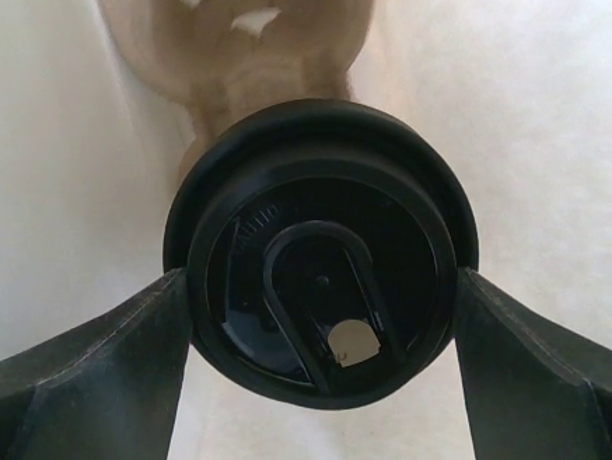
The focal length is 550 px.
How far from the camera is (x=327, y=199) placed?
0.136 meters

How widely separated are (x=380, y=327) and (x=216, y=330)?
0.141ft

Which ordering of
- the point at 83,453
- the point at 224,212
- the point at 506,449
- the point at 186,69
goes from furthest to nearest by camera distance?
the point at 186,69, the point at 224,212, the point at 506,449, the point at 83,453

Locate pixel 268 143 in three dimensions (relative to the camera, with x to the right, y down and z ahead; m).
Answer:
(-0.009, -0.022, 0.139)

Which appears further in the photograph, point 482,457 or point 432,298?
point 432,298

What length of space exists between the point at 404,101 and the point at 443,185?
0.313 ft

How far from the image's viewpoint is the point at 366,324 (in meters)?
0.146

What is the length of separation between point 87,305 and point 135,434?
7.03 inches

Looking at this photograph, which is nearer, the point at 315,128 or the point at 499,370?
the point at 499,370

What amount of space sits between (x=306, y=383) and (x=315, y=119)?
0.071 meters

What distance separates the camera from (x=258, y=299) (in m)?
0.144

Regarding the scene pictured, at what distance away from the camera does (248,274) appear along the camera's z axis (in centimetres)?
14.1

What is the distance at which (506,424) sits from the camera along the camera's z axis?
10.4 centimetres

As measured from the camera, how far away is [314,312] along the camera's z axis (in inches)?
5.68

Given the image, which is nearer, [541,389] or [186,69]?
[541,389]

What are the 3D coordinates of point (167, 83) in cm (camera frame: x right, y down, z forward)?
(-5.1, -5.4, 20.1)

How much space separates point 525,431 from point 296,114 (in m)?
0.086

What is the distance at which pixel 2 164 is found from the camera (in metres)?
0.234

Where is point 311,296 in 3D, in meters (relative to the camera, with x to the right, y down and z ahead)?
(0.002, 0.017, 0.142)

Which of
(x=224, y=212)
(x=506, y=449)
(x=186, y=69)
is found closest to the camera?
(x=506, y=449)

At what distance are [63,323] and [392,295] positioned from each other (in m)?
0.182

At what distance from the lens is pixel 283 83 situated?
206 mm

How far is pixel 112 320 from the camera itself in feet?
0.348
